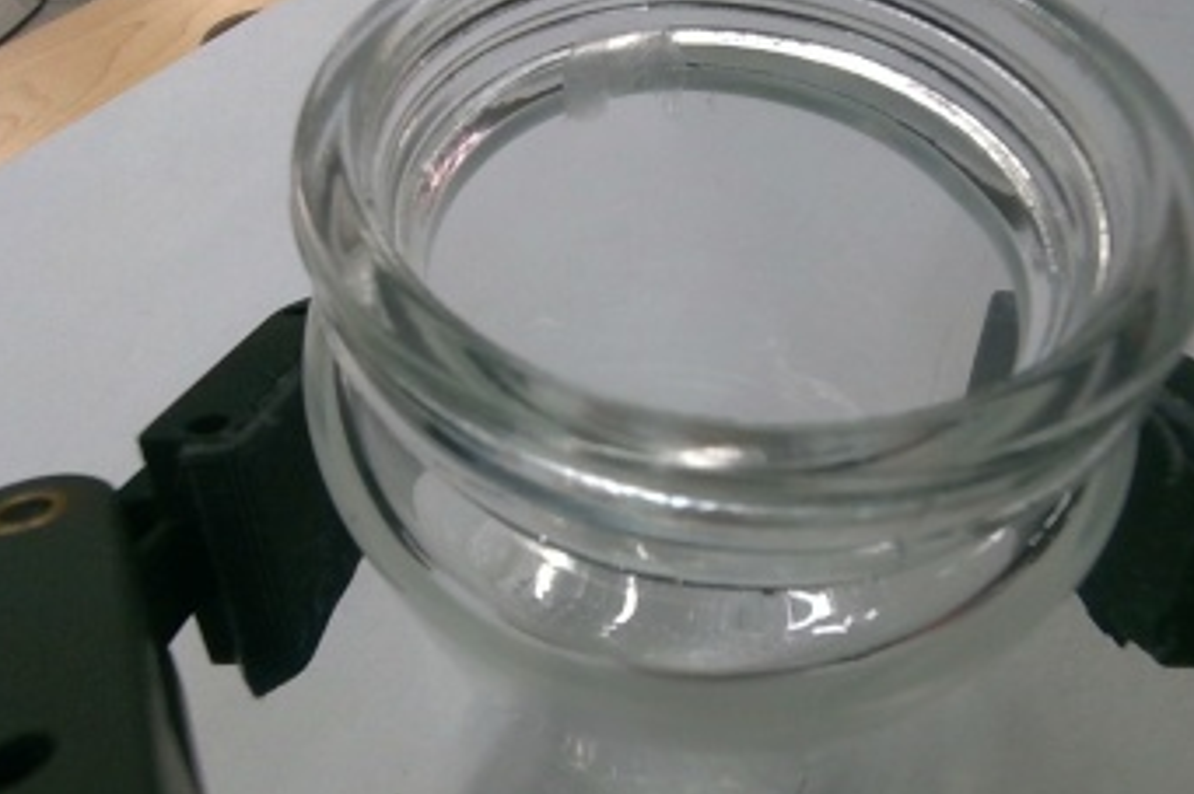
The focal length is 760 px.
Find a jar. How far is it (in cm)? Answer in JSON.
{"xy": [681, 201], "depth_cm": 25.5}
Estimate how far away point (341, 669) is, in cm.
16.2
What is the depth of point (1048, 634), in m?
0.173
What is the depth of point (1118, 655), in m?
0.171
